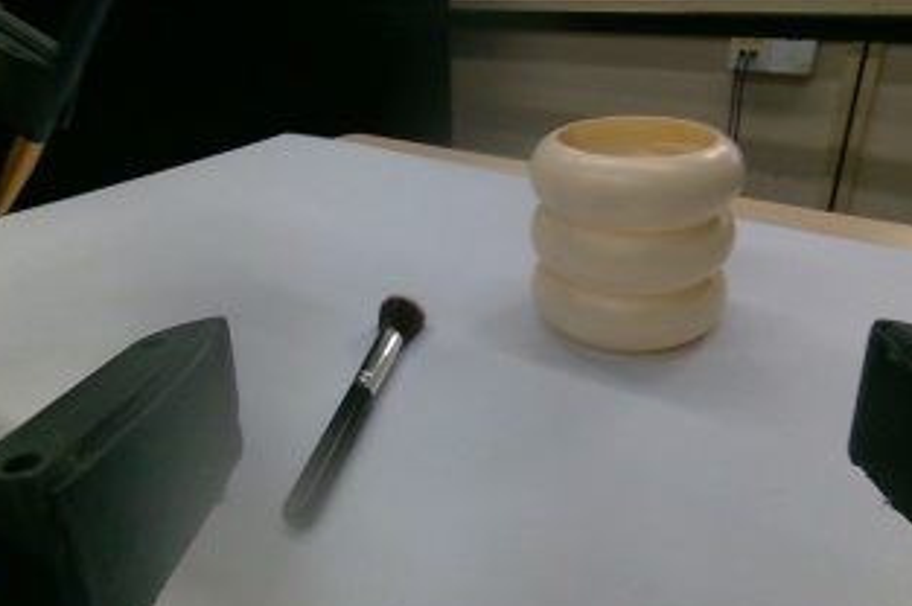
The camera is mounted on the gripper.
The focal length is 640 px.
**Question:** For a two-finger grasp, how wide is the cup at (x=639, y=234)? No need to be exact. Reply in plain English.
**Answer:** To grasp the cup at (x=639, y=234), the gripper must open about 96 mm.

**Question:** How far away does the cup at (x=639, y=234) sit from the point where this was shot? No need to be exact. Reply in plain English.
**Answer:** In this image, the depth of the cup at (x=639, y=234) is roughly 287 mm.

**Question:** what depth is the brush at (x=356, y=391) at
No need to be exact. Reply in plain English.
**Answer:** In this image, the depth of the brush at (x=356, y=391) is roughly 286 mm.

